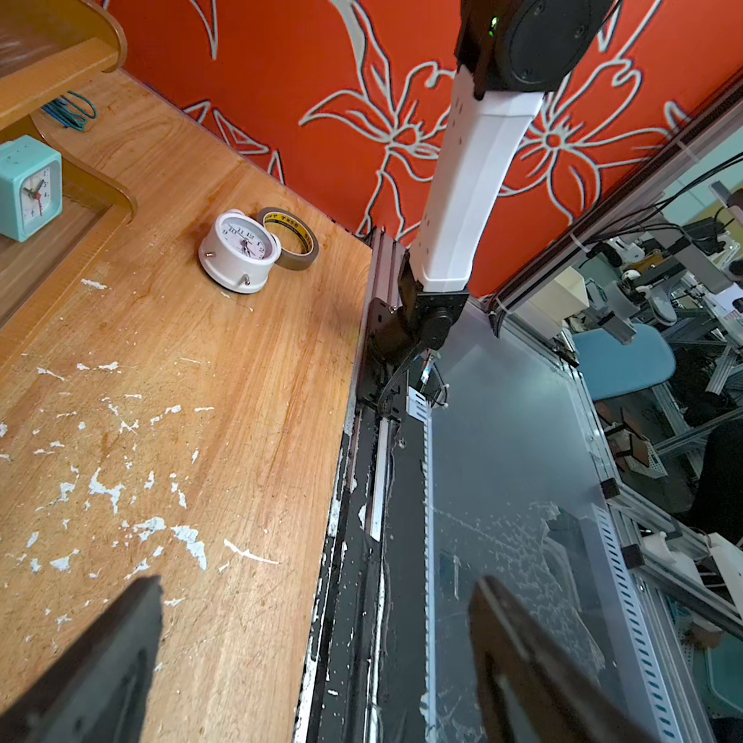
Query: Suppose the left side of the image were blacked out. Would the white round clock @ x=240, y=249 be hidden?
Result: yes
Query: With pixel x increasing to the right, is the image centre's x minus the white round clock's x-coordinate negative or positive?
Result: positive
